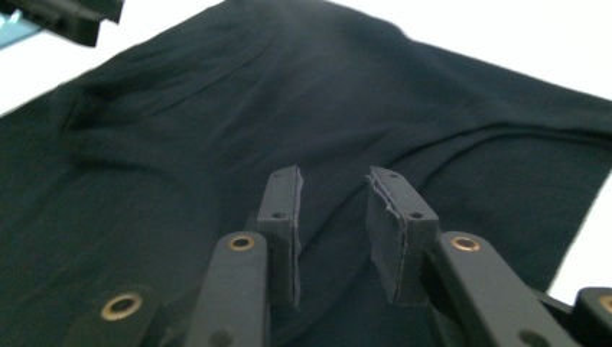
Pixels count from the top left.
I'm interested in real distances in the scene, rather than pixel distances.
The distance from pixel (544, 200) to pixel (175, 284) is 20.9 cm.
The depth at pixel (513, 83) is 23.2 cm.
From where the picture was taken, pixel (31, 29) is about 33.7 cm away.
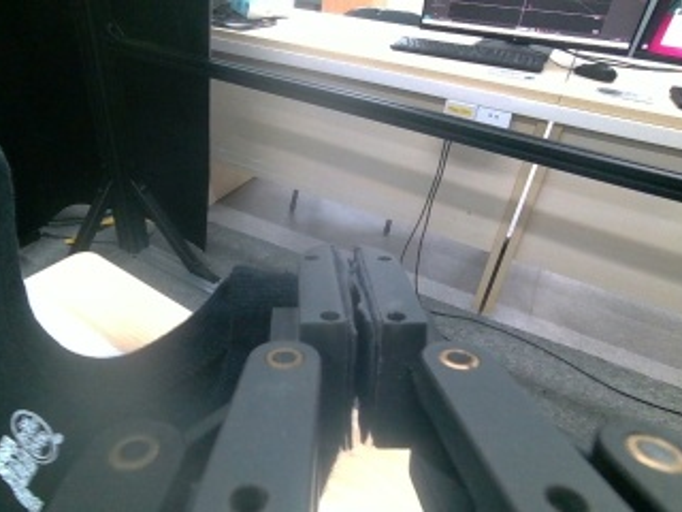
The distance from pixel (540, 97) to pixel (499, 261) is 49.5 cm.
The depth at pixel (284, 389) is 6.2 cm.
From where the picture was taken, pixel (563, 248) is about 134.8 cm away.
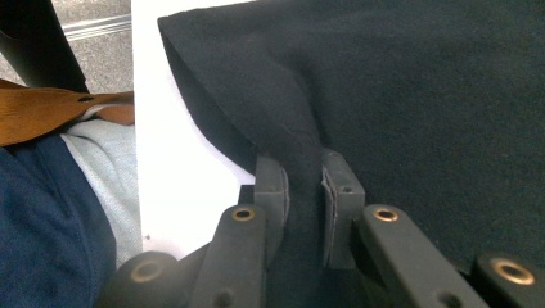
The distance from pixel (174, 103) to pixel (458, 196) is 12.7 cm.
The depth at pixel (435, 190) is 11.2 cm.
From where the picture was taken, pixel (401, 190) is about 11.5 cm away.
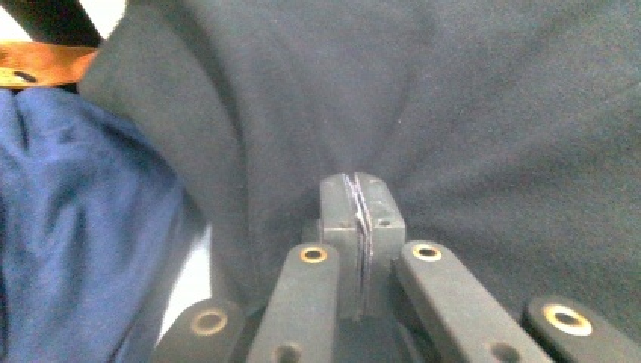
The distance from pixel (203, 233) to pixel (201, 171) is 8.7 cm.
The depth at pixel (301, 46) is 15.6 cm.
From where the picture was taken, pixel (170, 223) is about 19.5 cm away.
